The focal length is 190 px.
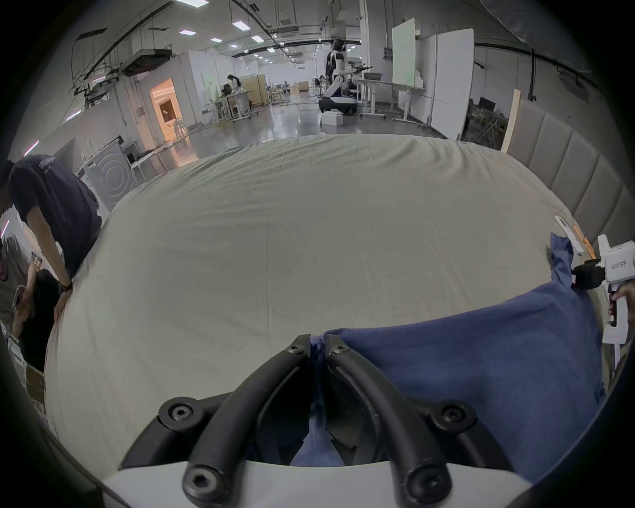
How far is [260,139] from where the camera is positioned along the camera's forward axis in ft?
7.542

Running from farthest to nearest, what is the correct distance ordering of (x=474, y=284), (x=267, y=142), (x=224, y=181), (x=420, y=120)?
(x=420, y=120) → (x=267, y=142) → (x=224, y=181) → (x=474, y=284)

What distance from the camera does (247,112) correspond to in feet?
13.007

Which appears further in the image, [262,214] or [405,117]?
[405,117]

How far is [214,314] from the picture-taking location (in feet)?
0.624

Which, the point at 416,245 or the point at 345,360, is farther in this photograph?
the point at 416,245

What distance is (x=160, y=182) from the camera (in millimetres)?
510

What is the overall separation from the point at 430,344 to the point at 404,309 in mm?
57

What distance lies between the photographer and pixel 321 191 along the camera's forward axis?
0.327 metres

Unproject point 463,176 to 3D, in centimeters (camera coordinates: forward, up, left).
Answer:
(36.1, 20.2, -37.2)

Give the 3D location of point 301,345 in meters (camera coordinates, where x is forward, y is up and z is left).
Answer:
(0.092, -0.048, 0.008)

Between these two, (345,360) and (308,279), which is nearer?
(345,360)

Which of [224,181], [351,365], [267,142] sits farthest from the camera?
[267,142]

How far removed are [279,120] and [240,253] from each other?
12.515 feet

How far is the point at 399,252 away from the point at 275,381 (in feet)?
0.695

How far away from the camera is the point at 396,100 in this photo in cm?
333.6

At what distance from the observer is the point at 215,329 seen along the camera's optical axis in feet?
0.586

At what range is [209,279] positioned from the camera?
22.2 centimetres

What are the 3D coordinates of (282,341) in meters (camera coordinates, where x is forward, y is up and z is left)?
(0.170, -0.084, 0.035)

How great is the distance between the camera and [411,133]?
2.157 meters

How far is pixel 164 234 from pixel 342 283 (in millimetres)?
355

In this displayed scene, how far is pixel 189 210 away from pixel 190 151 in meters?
3.709

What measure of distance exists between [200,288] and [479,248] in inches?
15.91
